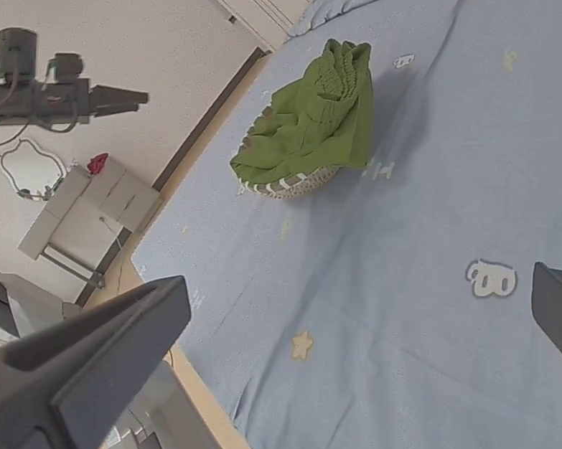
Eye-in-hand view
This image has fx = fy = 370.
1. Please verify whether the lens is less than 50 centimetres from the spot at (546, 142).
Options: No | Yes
Yes
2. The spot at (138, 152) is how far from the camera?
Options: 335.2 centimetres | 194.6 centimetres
335.2 centimetres
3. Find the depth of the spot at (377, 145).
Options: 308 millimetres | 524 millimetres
524 millimetres
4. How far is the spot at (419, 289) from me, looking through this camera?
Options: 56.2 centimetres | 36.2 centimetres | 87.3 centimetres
36.2 centimetres
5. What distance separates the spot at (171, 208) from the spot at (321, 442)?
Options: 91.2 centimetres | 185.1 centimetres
91.2 centimetres
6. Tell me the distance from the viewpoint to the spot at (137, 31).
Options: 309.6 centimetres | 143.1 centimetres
309.6 centimetres
